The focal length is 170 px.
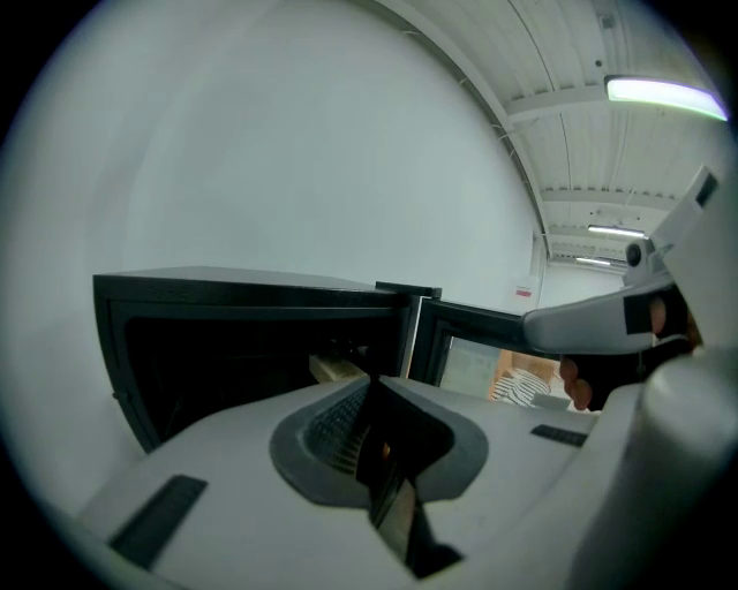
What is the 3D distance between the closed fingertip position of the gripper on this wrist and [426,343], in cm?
12.6

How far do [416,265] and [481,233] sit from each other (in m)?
0.744

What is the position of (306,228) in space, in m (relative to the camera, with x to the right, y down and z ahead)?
(-0.193, -0.187, 0.475)

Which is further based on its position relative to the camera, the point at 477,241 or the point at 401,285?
the point at 477,241

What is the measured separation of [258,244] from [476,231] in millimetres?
1244

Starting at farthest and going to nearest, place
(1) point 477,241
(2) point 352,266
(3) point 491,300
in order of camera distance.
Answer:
1. (3) point 491,300
2. (1) point 477,241
3. (2) point 352,266

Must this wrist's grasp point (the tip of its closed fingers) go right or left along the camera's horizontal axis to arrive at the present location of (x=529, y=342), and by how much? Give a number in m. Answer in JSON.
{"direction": "right", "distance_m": 0.093}

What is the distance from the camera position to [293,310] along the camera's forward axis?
6.31 inches

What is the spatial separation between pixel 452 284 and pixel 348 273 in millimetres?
662

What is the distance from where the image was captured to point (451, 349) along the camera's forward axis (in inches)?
8.66

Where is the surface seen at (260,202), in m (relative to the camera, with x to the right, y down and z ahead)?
(-0.300, -0.242, 0.387)

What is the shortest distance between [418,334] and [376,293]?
0.258 ft

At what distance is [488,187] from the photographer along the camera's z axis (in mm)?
1112

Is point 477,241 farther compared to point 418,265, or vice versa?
point 477,241

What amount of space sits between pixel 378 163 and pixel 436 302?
61.9 centimetres

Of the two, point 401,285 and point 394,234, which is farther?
point 394,234

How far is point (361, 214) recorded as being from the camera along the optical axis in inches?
22.33

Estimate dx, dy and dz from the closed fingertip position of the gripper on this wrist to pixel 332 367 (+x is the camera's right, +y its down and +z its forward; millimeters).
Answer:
(-72, 68, 156)

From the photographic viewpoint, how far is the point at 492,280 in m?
1.335

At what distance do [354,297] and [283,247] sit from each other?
1.188 feet

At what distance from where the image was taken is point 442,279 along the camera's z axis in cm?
88.9

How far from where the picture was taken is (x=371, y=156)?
0.545 meters

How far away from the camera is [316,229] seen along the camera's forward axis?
49.3 centimetres

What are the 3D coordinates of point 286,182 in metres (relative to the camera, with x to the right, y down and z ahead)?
(-0.242, -0.311, 0.414)

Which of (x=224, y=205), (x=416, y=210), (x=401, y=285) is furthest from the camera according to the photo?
(x=416, y=210)

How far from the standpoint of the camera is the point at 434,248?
811 millimetres

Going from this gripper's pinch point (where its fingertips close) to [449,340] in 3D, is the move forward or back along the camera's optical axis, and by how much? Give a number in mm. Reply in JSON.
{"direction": "forward", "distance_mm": 105}
